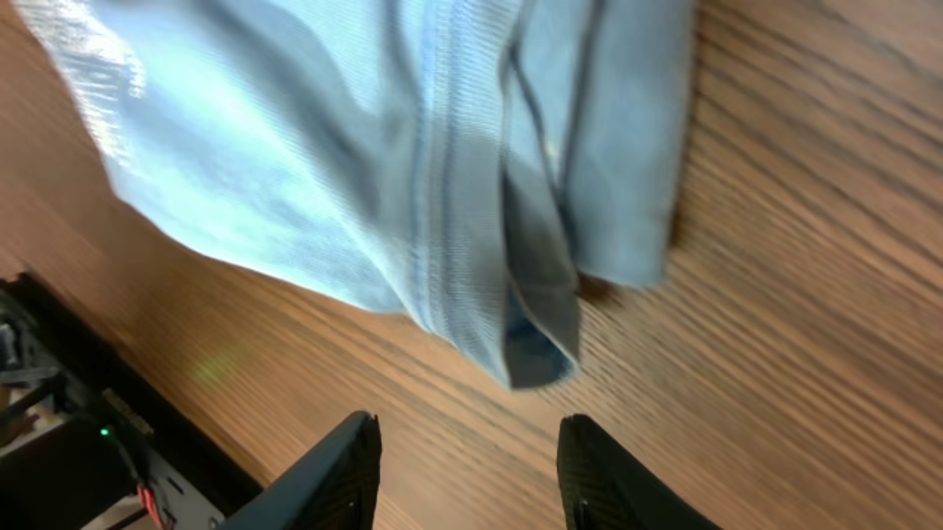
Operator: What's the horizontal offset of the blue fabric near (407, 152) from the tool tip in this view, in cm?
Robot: Left: 1.6 cm.
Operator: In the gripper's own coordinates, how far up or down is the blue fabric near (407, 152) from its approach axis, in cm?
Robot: Up: 4.5 cm.
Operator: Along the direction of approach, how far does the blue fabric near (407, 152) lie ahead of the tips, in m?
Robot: 0.055 m.
